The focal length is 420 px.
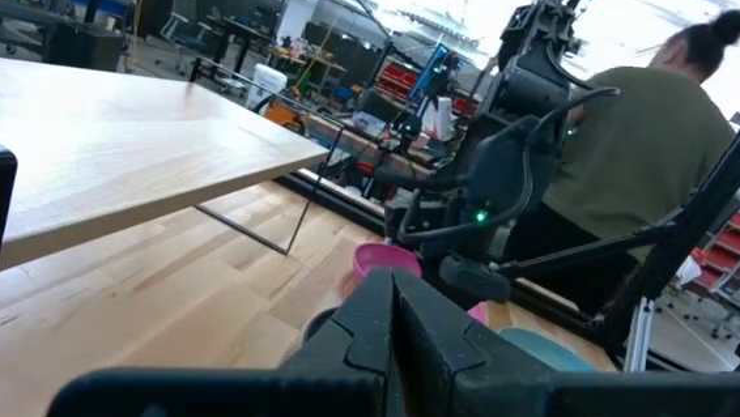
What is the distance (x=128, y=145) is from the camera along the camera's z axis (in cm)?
25.6

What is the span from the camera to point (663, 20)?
420.5cm

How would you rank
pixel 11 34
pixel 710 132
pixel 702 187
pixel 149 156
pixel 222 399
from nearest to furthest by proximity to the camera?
pixel 222 399, pixel 149 156, pixel 702 187, pixel 710 132, pixel 11 34

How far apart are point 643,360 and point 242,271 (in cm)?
62.9

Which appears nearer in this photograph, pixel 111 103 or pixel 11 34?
pixel 111 103

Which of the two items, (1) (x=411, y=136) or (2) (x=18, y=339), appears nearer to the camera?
(2) (x=18, y=339)

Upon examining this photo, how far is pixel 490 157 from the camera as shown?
337 mm

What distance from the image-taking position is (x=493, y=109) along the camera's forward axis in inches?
15.63

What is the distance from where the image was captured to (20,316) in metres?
0.29

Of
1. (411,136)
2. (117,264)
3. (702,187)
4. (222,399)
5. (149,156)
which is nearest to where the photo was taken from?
(222,399)

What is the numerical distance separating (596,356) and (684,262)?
0.699 feet

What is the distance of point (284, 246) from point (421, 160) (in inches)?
58.91

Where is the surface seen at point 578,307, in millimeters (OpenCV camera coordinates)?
(403, 193, 827)

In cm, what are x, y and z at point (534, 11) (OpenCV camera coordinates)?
(19.4, -23.4, 50.8)

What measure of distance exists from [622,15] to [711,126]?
3997 mm

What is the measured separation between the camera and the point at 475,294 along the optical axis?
0.36m

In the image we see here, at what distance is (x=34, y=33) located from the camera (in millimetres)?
3145

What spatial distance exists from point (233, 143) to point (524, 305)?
0.60 meters

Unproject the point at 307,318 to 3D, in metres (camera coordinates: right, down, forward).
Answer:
(-0.066, 0.116, 0.443)

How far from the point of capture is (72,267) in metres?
0.35

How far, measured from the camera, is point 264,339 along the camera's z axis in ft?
1.25

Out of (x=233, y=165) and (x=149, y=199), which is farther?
(x=233, y=165)

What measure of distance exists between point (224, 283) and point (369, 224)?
0.39 metres
